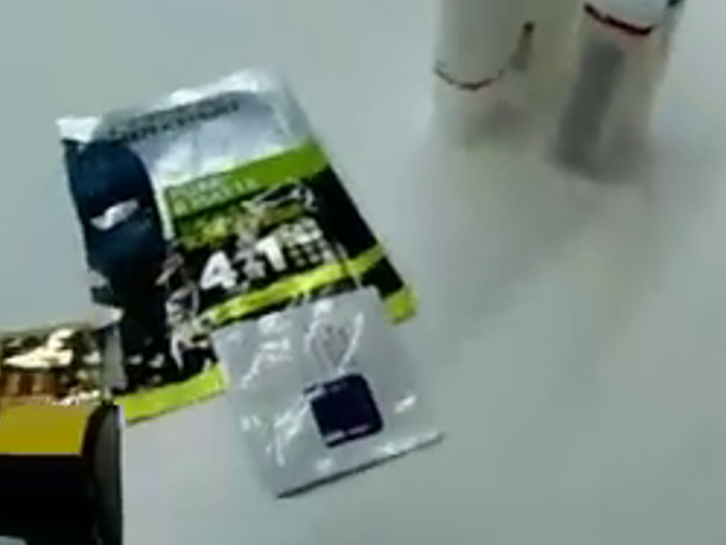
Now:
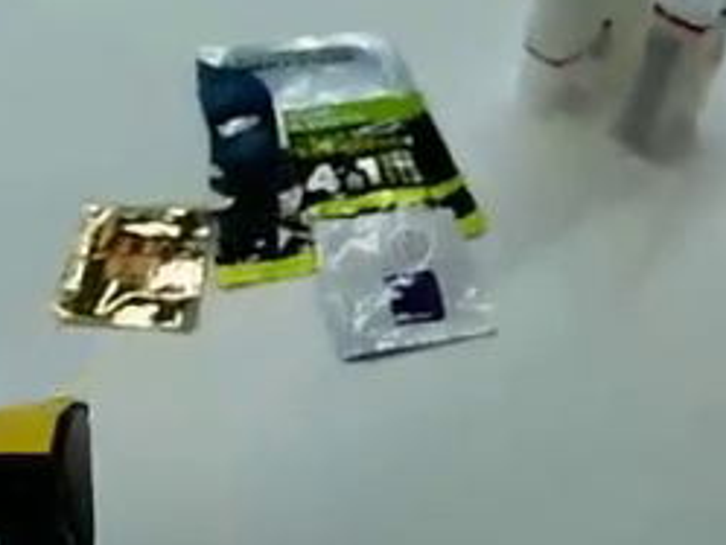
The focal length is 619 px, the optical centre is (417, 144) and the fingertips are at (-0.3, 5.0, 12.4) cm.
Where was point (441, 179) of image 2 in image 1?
[357, 251]
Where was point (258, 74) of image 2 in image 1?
[132, 145]
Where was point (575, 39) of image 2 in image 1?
[493, 56]
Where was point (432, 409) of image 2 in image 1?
[385, 542]
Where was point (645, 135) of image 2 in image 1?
[588, 155]
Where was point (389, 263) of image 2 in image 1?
[309, 370]
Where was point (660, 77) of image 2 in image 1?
[601, 89]
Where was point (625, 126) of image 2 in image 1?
[563, 148]
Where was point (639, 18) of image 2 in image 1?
[567, 20]
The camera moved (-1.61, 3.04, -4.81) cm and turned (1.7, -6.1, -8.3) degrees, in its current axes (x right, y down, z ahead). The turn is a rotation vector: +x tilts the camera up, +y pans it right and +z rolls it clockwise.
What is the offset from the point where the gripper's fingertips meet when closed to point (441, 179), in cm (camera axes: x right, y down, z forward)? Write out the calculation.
Match in image 1: (357, 251)
Lens distortion: small
Corrected for the turn = (357, 251) rotated by (-1.7, 6.1, 8.3) degrees = (407, 264)
Parallax in y = 264 - 179 = 85 px
Pixels from centre = 264 - 144 = 120 px
Depth = (focal length * move down - pixels from centre * move ahead) / parallax = (619 * 3.04 - 120 * (-4.81)) / 85 = (1881.76 - (-577.2)) / 85 = 2458.96 / 85 = 28.9 cm
Right of the camera = (x - centre x) * depth / focal length = (441 - 417) * 28.9 / 619 = 1.1 cm
Down from the camera = (y - centre y) * depth / focal length = (179 - 144) * 28.9 / 619 = 1.6 cm
Offset = (right, down, depth) - fingertips = (1.1, 1.6, 28.9) - (-0.3, 5.0, 12.4) = (1.4, -3.4, 16.5) cm
Between the fingers? no
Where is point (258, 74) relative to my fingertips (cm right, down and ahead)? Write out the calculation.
Match in image 1: (132, 145)
Lens distortion: significant, but it mostly cancels in the depth
Corrected for the turn = (132, 145) rotated by (-1.7, 6.1, 8.3) degrees = (210, 128)
Parallax in y = 128 - 74 = 54 px
Pixels from centre = 128 - 144 = -16 px
Depth = (focal length * move down - pixels from centre * move ahead) / parallax = (619 * 3.04 - (-16) * (-4.81)) / 54 = (1881.76 - 76.96) / 54 = 1804.8 / 54 = 33.4 cm
Right of the camera ~ -8.8 cm
Down from the camera ~ -3.9 cm
Offset = (right, down, depth) - fingertips = (-8.8, -3.9, 33.4) - (-0.3, 5.0, 12.4) = (-8.5, -8.9, 21.0) cm
Between the fingers? no
